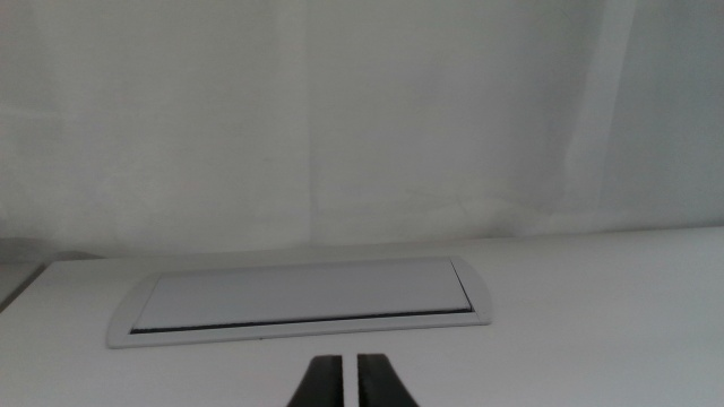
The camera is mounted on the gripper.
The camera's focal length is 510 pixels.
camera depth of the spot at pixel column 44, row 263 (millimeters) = 567
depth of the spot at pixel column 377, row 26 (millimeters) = 469
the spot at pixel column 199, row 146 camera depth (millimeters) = 516
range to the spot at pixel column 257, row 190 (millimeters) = 542
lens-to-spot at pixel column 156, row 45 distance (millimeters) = 469
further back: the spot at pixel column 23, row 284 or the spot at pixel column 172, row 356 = spot at pixel column 23, row 284
